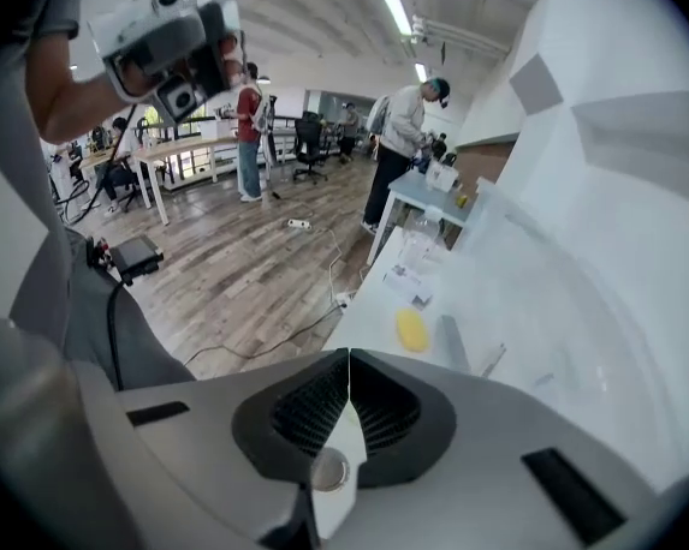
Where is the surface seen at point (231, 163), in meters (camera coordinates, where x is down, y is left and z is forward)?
(-2.061, 2.137, 2.771)

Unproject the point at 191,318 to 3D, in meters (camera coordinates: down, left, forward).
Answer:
(0.295, 0.992, 0.981)

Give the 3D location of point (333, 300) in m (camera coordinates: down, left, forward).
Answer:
(0.190, 0.079, 1.330)

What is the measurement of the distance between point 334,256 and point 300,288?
506mm

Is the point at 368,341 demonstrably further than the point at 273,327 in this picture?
No

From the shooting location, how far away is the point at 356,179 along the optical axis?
3607mm

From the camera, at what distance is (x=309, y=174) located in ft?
10.301

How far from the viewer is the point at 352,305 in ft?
1.253

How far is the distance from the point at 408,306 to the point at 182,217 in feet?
8.178

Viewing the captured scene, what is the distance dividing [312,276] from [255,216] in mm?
1110

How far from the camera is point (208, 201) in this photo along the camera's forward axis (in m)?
1.997

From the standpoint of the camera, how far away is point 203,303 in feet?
3.532

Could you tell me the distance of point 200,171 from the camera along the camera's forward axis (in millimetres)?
2392

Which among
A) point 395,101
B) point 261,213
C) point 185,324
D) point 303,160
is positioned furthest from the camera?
point 303,160

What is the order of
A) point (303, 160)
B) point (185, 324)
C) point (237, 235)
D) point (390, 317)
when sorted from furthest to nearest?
1. point (303, 160)
2. point (237, 235)
3. point (185, 324)
4. point (390, 317)

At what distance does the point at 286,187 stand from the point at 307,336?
8.009 feet

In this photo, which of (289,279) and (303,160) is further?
(303,160)

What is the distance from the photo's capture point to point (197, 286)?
3.772ft

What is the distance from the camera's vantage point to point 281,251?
159.7 cm

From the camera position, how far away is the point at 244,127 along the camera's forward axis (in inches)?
61.27

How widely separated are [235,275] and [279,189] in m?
1.844

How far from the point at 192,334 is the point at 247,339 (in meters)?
0.357
